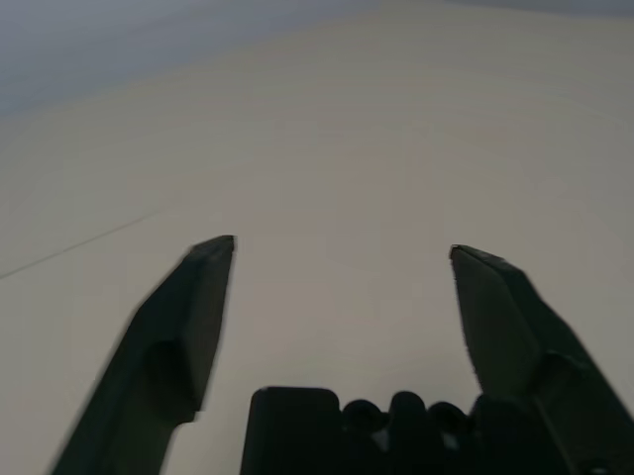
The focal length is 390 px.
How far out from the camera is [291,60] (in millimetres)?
743

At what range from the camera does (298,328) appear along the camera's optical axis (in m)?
0.260

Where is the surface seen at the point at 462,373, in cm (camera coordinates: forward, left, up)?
(21.5, -8.1, -7.5)

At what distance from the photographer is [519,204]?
0.314m

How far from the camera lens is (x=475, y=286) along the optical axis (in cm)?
10.9

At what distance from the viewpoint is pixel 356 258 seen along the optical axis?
30.1 cm

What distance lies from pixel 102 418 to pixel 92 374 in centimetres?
23.5

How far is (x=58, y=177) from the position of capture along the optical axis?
0.528 metres

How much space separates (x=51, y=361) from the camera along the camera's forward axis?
27.6 cm

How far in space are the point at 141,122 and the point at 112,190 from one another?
22.1cm

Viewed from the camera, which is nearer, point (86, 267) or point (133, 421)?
point (133, 421)

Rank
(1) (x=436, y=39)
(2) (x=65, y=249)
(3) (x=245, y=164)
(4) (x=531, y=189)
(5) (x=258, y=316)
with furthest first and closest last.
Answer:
(1) (x=436, y=39) > (3) (x=245, y=164) > (2) (x=65, y=249) > (4) (x=531, y=189) > (5) (x=258, y=316)

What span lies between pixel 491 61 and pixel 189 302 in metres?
0.613

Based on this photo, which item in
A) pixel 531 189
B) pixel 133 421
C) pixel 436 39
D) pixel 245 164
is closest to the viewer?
pixel 133 421

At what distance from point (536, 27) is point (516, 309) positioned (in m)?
0.753

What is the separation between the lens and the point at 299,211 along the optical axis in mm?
362

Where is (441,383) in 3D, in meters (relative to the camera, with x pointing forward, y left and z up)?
(0.213, -0.069, -0.079)

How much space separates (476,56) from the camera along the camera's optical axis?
1.914 feet

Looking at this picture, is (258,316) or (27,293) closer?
(258,316)

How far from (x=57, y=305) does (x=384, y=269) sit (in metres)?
0.269

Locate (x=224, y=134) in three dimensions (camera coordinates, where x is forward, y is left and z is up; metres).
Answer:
(0.534, 0.124, 0.143)

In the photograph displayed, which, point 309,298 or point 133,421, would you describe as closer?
point 133,421
